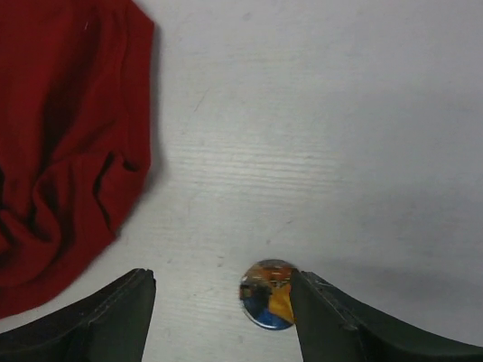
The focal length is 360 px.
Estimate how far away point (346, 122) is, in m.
0.206
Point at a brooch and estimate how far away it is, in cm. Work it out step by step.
Position in the image: (267, 293)
Edge pixels: (266, 327), (268, 260)
Size in the image = √((268 - 266)² + (327 - 260)²) = 67 px
Actual size ≈ 4.1 cm
Distance = focal length · actual size / size in the image = 360 · 4.1 / 67 = 22.0 cm
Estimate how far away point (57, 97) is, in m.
0.240
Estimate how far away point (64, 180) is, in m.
0.252
